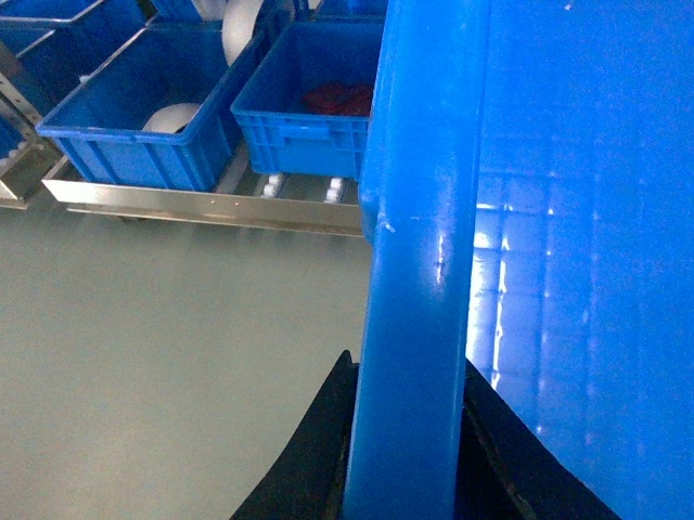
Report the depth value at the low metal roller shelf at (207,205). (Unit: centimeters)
95.4 cm.

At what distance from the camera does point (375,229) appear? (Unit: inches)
3.0 in.

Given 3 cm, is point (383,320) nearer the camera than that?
No.

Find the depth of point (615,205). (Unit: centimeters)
22.0 cm.

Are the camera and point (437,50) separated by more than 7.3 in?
No.

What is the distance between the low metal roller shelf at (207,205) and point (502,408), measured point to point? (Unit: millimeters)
961 mm.

